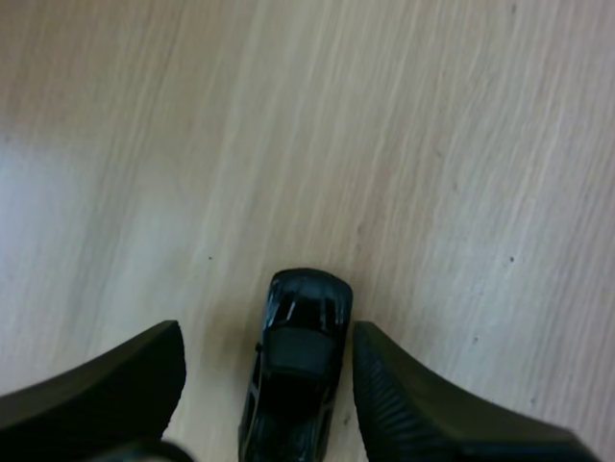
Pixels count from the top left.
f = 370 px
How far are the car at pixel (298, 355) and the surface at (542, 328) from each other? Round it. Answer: Around 9 cm, point to point.
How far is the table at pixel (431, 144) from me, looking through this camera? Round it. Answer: The table at pixel (431, 144) sits about 13 cm away.
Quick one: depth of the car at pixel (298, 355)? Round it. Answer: Roughly 11 cm from the viewpoint.
